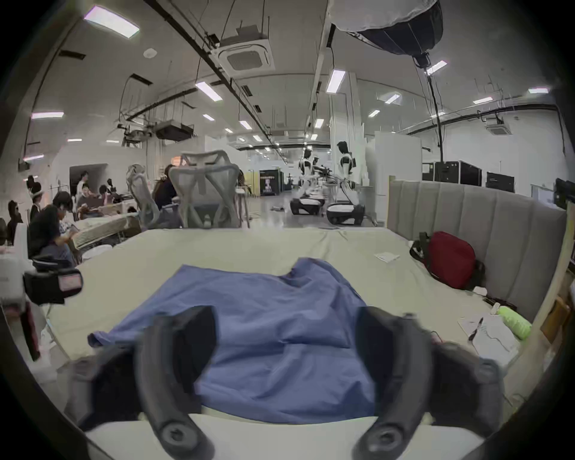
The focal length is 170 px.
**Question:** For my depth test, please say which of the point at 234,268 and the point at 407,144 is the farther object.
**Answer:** The point at 407,144

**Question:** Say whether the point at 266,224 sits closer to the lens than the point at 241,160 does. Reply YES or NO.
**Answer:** YES

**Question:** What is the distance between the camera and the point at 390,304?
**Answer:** 0.39 m

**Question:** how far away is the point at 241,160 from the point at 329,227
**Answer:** 5.95 m

